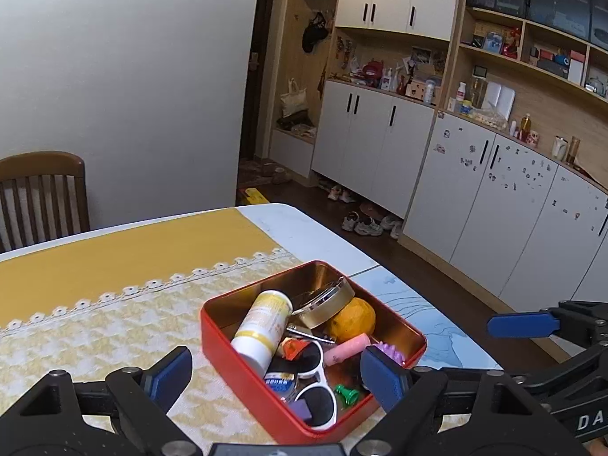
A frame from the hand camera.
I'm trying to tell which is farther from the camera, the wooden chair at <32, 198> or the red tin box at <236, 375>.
the wooden chair

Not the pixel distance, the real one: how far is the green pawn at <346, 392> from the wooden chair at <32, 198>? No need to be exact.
44 inches

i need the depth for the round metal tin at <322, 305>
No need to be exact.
14 inches

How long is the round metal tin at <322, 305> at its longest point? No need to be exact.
3 inches

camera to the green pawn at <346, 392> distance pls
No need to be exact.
12 inches

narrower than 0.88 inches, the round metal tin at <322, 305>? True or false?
false

